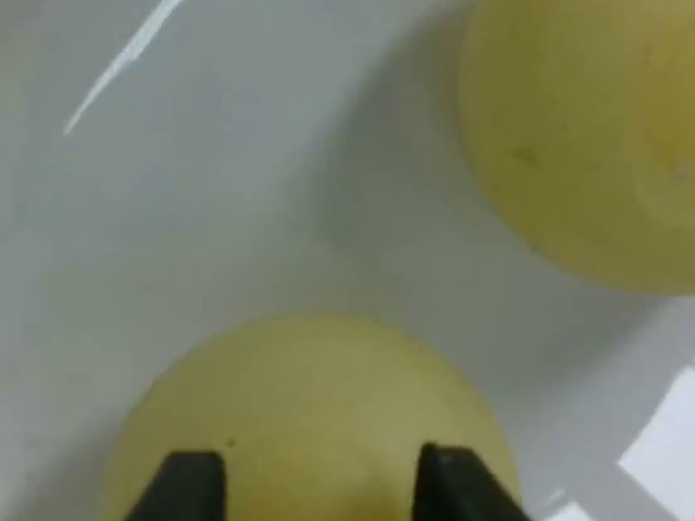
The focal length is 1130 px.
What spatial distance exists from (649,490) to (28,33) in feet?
0.368

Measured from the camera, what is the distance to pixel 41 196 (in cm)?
13.7

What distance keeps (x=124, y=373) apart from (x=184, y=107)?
0.037 meters

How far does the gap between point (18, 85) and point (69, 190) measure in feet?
0.055

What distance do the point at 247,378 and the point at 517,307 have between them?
0.179ft

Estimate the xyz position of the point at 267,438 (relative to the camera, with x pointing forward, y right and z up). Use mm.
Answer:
(114, -8, -18)

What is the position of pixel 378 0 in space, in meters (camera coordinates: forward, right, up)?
(0.146, 0.004, 0.034)

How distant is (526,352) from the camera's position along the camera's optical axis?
0.164 m

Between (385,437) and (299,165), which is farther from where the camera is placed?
(299,165)

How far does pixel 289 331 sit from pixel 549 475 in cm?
5.8

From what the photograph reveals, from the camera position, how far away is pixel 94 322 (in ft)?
0.481

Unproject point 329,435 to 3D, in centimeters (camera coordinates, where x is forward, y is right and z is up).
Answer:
(11.5, -0.2, -1.8)

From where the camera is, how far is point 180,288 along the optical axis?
0.149 meters

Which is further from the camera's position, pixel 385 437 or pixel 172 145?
pixel 172 145

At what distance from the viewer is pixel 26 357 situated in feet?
0.474

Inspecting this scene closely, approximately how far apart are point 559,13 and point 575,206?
0.022m

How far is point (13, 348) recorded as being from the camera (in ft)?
0.469

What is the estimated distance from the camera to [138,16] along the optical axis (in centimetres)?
13.2

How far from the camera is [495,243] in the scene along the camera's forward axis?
15.9cm

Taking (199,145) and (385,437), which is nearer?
(385,437)

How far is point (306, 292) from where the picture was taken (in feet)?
0.506
